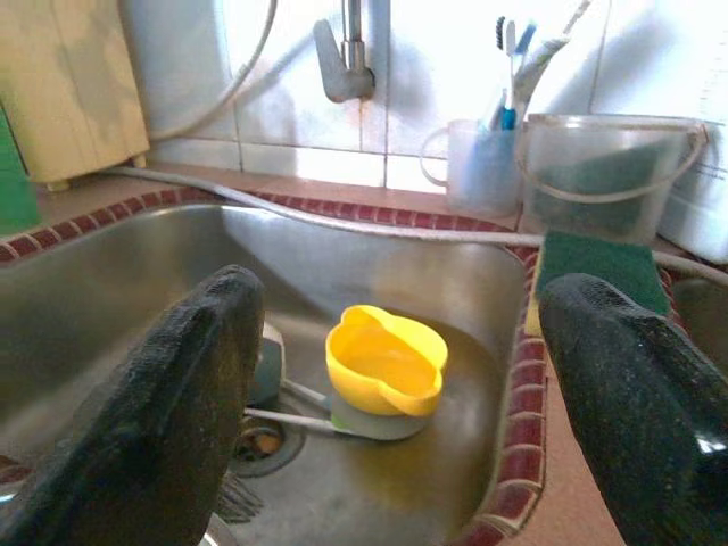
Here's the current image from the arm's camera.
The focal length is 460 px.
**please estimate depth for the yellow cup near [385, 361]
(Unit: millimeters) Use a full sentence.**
The yellow cup near [385, 361] is at a depth of 444mm.

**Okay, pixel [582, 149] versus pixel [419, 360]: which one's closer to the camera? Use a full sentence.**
Of pixel [582, 149] and pixel [419, 360], the camera is closer to pixel [582, 149].

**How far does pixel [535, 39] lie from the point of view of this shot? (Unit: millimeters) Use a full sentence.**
Looking through the camera, pixel [535, 39] is about 343mm away.

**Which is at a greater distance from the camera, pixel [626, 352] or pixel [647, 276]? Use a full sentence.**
Of pixel [626, 352] and pixel [647, 276], the one with the larger depth is pixel [647, 276].

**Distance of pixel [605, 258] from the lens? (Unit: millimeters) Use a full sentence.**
Pixel [605, 258] is at a depth of 293mm.

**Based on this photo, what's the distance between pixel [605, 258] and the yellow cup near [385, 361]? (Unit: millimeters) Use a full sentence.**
The distance from pixel [605, 258] to the yellow cup near [385, 361] is 225mm.

